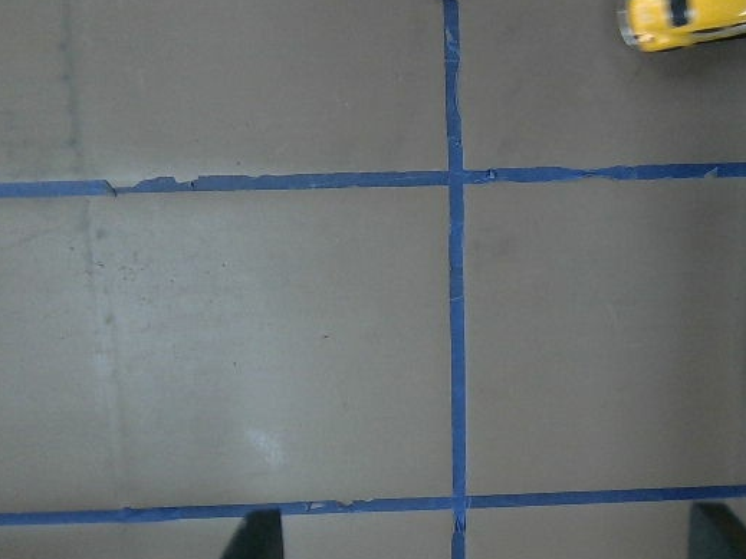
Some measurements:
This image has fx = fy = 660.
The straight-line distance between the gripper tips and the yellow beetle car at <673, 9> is 36.0 cm.
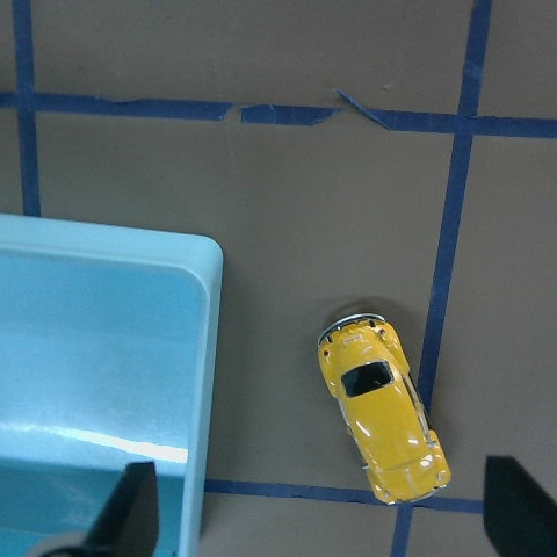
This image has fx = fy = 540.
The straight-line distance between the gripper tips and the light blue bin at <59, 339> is 22.4 cm.
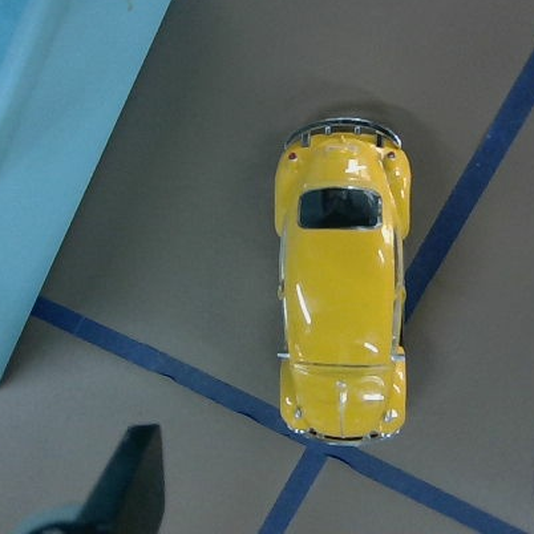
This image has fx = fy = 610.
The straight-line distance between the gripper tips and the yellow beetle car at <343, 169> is 8.5 cm.
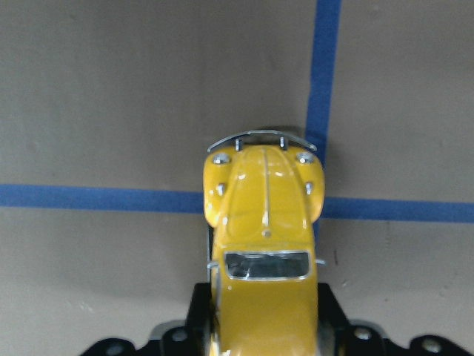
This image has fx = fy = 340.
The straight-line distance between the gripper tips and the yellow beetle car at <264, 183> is 6.4 cm.
